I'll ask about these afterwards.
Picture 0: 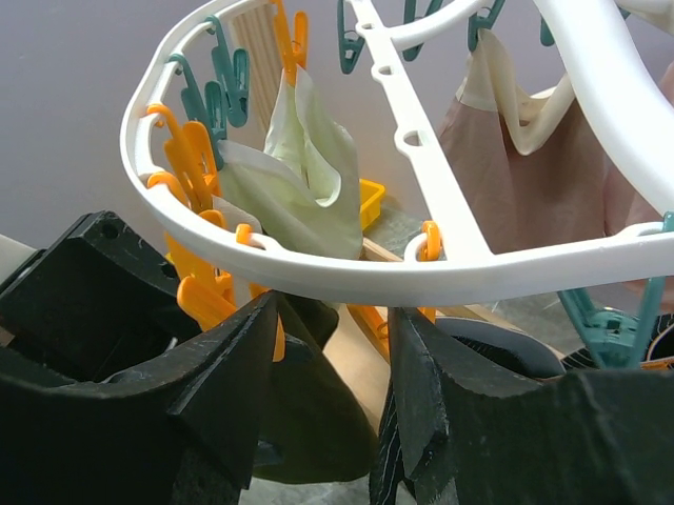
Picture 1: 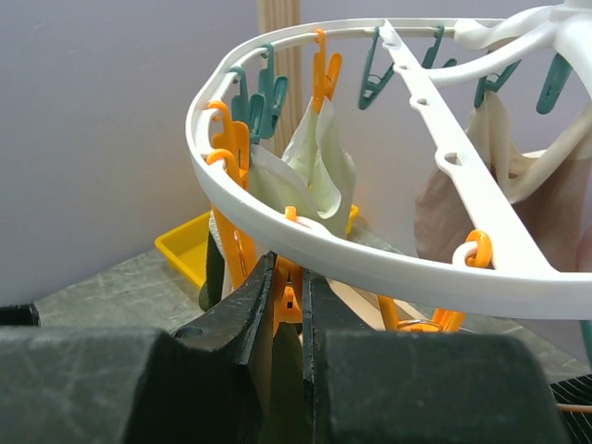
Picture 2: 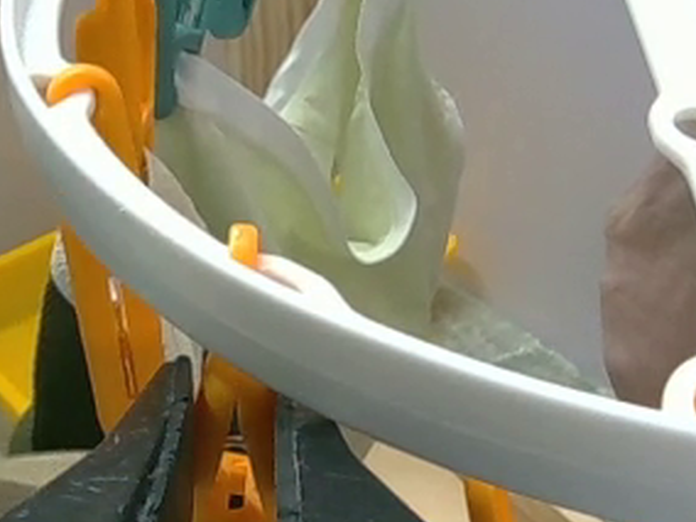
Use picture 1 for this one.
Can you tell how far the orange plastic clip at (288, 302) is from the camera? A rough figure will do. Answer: About 6 inches.
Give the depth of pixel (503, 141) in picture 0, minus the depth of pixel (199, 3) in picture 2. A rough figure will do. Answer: 5 inches.
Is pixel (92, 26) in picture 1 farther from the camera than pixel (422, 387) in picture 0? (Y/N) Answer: Y.
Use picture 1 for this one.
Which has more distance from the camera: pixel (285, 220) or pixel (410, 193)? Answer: Pixel (410, 193).
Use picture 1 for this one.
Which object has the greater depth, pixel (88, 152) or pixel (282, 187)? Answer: Pixel (88, 152).
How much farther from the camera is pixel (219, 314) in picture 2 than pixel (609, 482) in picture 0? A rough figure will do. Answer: 4 inches.
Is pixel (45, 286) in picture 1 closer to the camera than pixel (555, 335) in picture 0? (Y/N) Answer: N.
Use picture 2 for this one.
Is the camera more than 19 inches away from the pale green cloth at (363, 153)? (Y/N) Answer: N.
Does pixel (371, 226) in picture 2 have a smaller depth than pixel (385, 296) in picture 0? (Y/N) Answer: N.
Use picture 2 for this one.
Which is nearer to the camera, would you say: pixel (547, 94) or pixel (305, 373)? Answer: Pixel (305, 373).
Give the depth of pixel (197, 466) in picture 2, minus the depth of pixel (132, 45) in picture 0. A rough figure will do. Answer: -21 inches.
